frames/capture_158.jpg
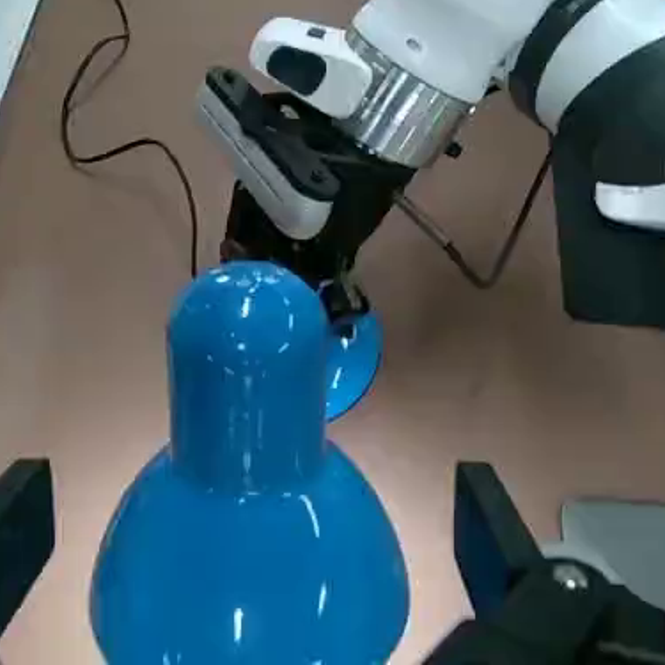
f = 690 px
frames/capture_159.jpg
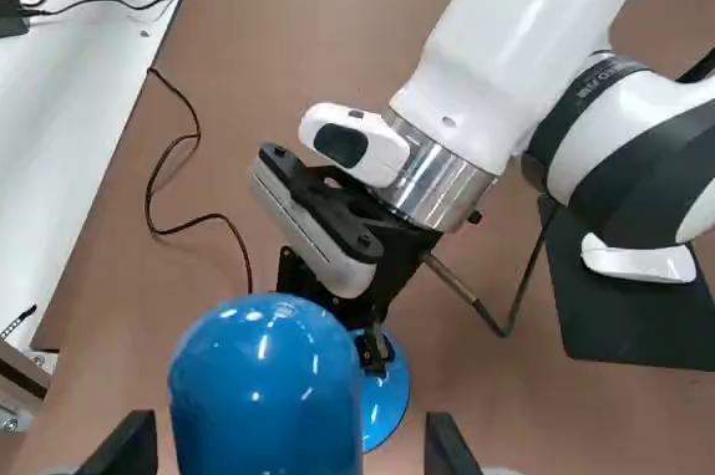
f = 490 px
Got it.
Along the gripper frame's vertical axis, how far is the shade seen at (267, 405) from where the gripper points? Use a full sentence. The up/down move of the end effector in its own frame that lines it up with the shade seen at (267, 405) is 2 cm up.
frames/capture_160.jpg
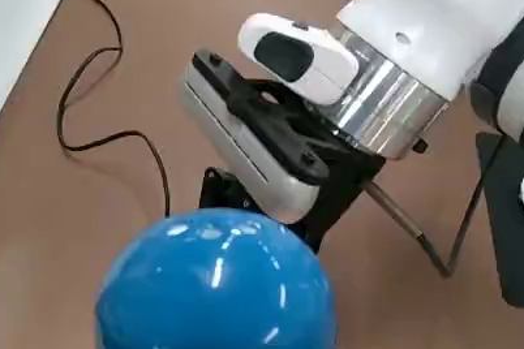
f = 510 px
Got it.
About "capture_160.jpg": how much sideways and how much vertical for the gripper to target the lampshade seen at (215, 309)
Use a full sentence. The gripper is lined up with the lampshade seen at (215, 309) once it moves 0 cm to the left and 3 cm up.
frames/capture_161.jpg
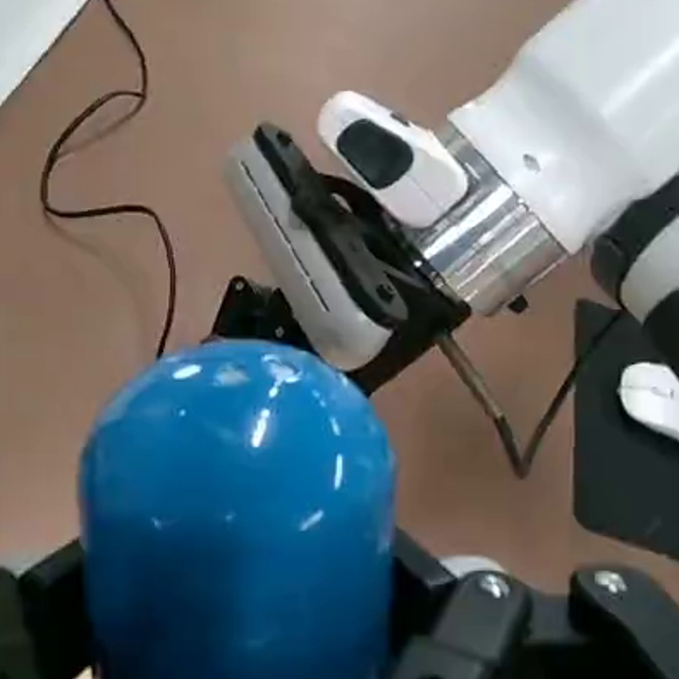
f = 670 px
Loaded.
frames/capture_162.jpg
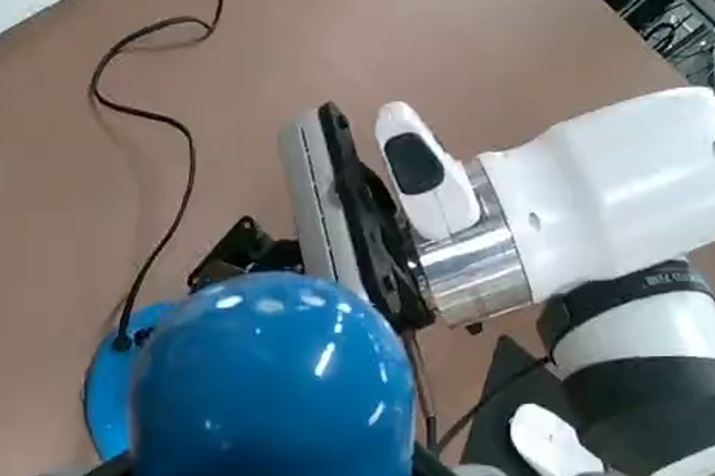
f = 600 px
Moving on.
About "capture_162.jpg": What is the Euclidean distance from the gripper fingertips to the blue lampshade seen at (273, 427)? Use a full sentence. The blue lampshade seen at (273, 427) sits 5 cm from the gripper's fingertips.
